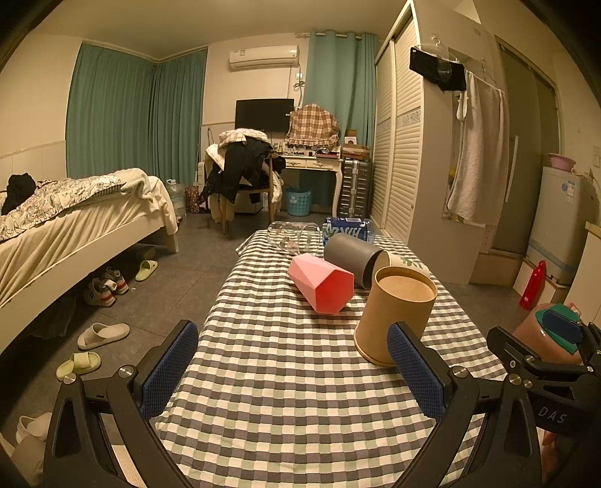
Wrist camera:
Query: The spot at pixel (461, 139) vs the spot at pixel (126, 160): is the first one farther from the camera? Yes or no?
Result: no
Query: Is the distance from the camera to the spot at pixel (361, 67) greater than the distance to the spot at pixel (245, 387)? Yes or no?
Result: yes
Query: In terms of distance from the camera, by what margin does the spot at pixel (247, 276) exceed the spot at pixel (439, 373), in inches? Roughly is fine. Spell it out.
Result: thirteen inches
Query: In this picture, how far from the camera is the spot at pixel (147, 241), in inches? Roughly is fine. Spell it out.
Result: sixty-four inches
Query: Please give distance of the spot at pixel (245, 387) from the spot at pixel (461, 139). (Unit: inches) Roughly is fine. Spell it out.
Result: sixty-two inches
